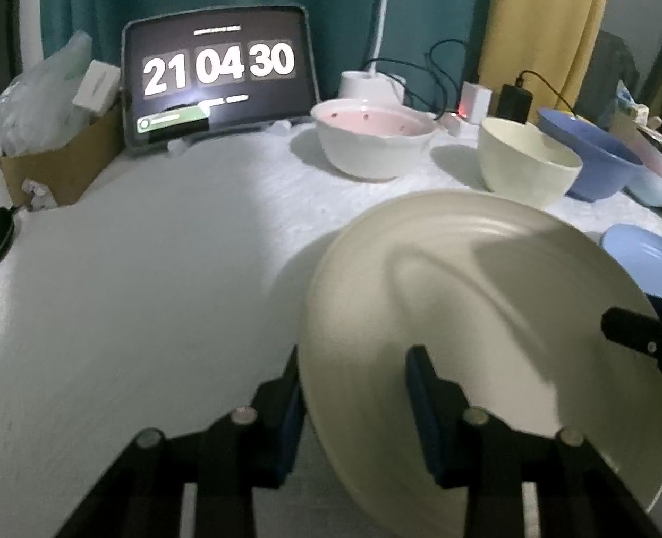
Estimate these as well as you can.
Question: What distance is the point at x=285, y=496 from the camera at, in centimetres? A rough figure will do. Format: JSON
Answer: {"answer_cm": 11}

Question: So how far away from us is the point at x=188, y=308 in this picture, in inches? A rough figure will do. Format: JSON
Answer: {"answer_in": 7}

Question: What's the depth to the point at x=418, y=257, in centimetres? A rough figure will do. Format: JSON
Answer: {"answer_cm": 17}

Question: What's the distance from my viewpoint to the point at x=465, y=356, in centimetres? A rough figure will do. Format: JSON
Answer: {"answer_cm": 14}

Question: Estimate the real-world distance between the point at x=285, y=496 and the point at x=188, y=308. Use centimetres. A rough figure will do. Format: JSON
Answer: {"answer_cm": 12}

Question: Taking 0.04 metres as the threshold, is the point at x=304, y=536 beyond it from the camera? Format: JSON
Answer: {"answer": true}

